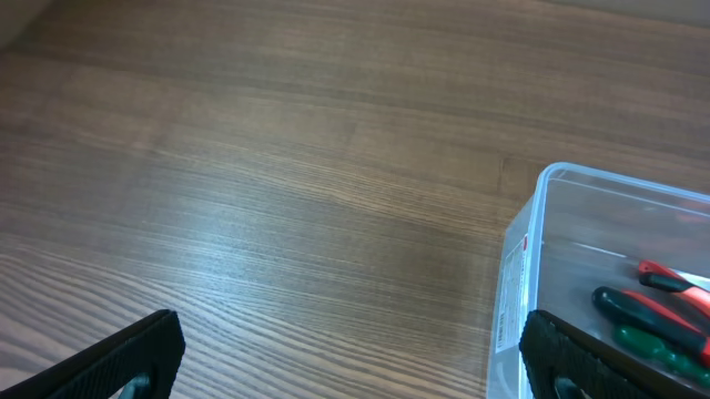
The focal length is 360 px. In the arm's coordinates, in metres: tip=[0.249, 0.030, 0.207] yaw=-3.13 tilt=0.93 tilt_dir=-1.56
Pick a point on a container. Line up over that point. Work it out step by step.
Container: at (600, 221)
Where the gripper would land: (353, 367)
Gap right in the image ≈ 0.206 m
Gap up in the image ≈ 0.110 m
Image right, in the arm's axes = (cos(yaw), sin(yaw)) = (cos(-3.13), sin(-3.13)) = (-1.000, -0.012)
Image up, in the arm's axes = (-sin(yaw), cos(yaw)) = (0.012, -1.000)
Move = gap right * image right + gap up * image up = 0.206 * (-1.000, -0.012) + 0.110 * (0.012, -1.000) = (-0.205, -0.112) m
Target = tip + move = (0.249, 0.030) + (-0.205, -0.112) = (0.044, -0.082) m
Distance to move = sqrt((-0.205)^2 + (-0.112)^2) = 0.234 m
Lined up to begin with (within 0.02 m)? 0.234 >= 0.02, so no
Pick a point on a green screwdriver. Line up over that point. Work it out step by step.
Green screwdriver: at (645, 344)
Where the gripper would land: (353, 367)
Gap right in the image ≈ 0.235 m
Gap up in the image ≈ 0.017 m
Image right, in the arm's axes = (cos(yaw), sin(yaw)) = (cos(-3.13), sin(-3.13)) = (-1.000, -0.012)
Image up, in the arm's axes = (-sin(yaw), cos(yaw)) = (0.012, -1.000)
Move = gap right * image right + gap up * image up = 0.235 * (-1.000, -0.012) + 0.017 * (0.012, -1.000) = (-0.235, -0.020) m
Target = tip + move = (0.249, 0.030) + (-0.235, -0.020) = (0.014, 0.010) m
Distance to move = sqrt((-0.235)^2 + (-0.020)^2) = 0.236 m
Lined up to begin with (within 0.02 m)? 0.236 >= 0.02, so no
